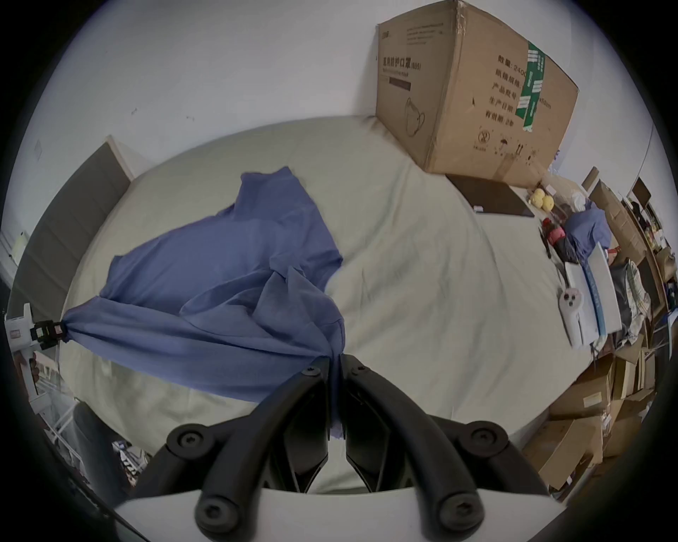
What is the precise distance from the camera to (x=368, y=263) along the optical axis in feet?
1.037

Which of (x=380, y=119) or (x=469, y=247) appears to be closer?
(x=469, y=247)

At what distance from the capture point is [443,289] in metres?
0.289

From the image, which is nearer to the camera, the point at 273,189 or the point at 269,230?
the point at 269,230

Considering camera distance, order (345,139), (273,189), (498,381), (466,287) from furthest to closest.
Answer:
(345,139) → (273,189) → (466,287) → (498,381)

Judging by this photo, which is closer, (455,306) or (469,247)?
(455,306)

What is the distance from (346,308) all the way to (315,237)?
0.133 m

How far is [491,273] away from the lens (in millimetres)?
300

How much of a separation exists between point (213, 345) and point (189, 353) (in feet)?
0.135

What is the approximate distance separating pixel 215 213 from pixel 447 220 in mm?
513

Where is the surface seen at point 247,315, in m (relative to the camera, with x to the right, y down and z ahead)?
(-0.124, 0.059, 0.250)

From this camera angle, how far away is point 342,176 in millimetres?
451

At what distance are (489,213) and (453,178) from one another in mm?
145

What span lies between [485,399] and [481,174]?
589 mm

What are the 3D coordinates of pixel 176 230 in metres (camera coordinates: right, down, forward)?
(-0.362, -0.091, 0.348)

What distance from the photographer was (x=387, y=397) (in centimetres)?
6.3

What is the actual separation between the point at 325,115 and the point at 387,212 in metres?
0.764

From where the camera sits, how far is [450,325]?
257 mm

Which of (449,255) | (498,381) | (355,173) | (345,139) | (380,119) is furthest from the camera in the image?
(380,119)

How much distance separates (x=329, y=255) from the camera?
32.1cm

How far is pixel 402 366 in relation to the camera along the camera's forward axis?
235 mm

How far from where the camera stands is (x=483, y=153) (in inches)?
15.70

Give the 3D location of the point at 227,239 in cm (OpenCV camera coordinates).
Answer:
(-20.5, -6.0, 33.0)
